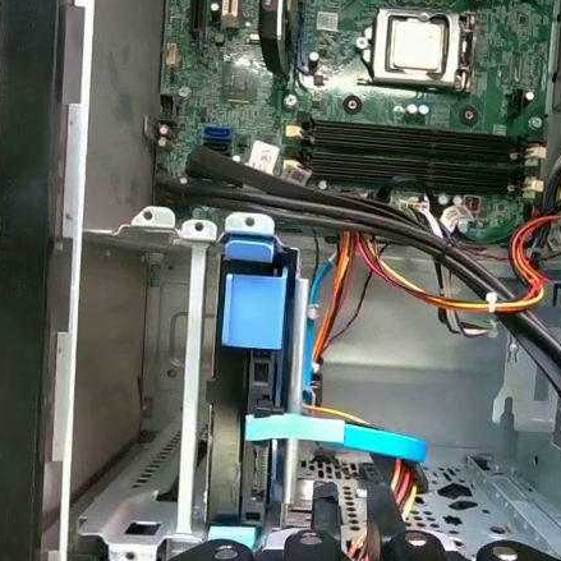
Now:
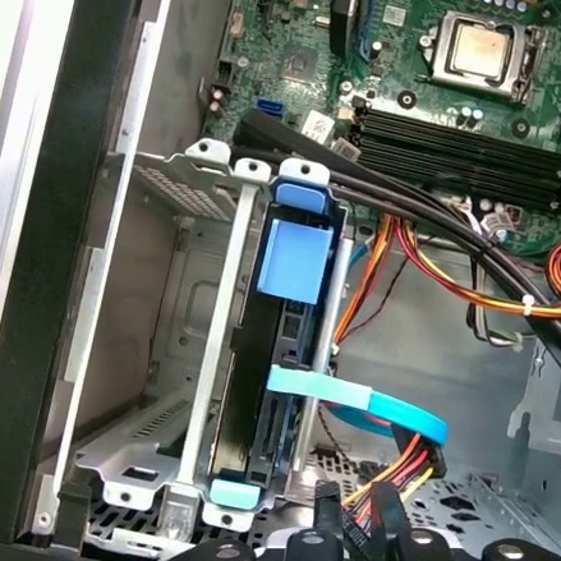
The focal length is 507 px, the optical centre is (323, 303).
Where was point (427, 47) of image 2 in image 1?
[364, 49]
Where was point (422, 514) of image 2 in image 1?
[420, 510]
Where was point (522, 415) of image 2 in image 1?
[504, 401]
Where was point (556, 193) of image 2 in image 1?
[511, 176]
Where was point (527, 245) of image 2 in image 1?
[490, 231]
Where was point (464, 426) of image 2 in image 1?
[454, 412]
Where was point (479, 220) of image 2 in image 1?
[439, 216]
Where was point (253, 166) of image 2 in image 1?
[199, 226]
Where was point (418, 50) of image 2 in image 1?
[356, 53]
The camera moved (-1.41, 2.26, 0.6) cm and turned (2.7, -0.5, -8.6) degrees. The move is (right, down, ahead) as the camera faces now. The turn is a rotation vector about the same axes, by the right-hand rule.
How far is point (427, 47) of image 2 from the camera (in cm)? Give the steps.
In image 1: (364, 49)
Lens distortion: small
With the camera's turn undone = (364, 49) rotated by (-2.7, 0.5, 8.6) degrees = (403, 87)
Parallax in y = 87 - 47 = 40 px
Pixels from centre = 87 - 303 = -216 px
Depth = (focal length * move down - pixels from centre * move ahead) / parallax = (507 * 2.26 - (-216) * 0.6) / 40 = (1145.82 - (-129.6)) / 40 = 1275.42 / 40 = 31.9 cm
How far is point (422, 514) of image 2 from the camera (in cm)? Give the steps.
In image 1: (420, 510)
Lens distortion: small
With the camera's turn undone = (420, 510) rotated by (-2.7, 0.5, 8.6) degrees = (392, 552)
Parallax in y = 552 - 514 = 38 px
Pixels from centre = 552 - 303 = 249 px
Depth = (focal length * move down - pixels from centre * move ahead) / parallax = (507 * 2.26 - 249 * 0.6) / 38 = (1145.82 - 149.4) / 38 = 996.42 / 38 = 26.2 cm
